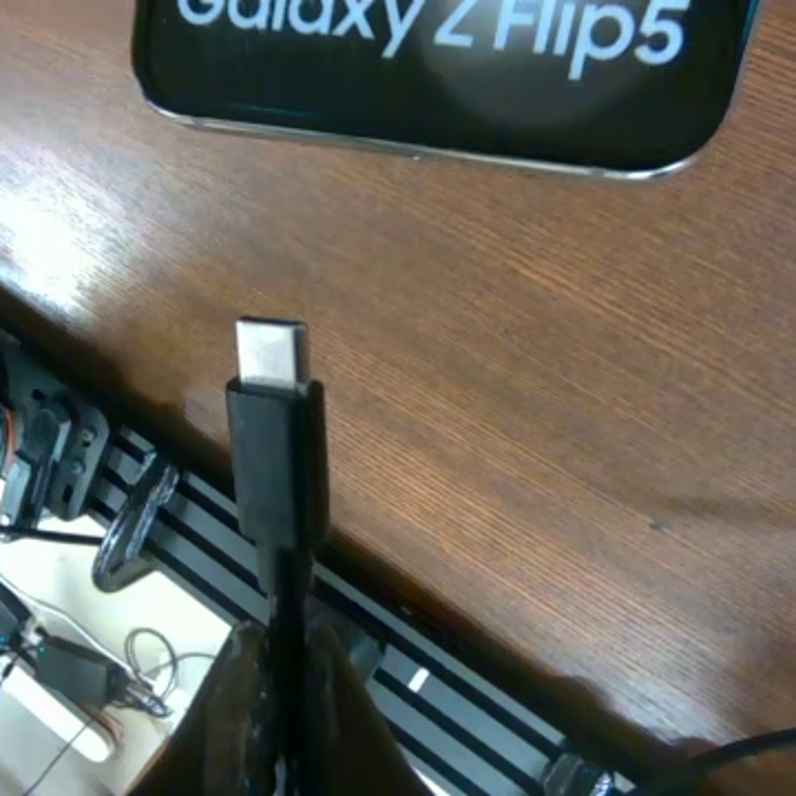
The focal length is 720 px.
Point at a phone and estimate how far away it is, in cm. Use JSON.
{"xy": [582, 87], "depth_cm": 7.8}
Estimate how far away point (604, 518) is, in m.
0.290
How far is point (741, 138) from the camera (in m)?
0.251
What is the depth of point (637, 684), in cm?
29.5
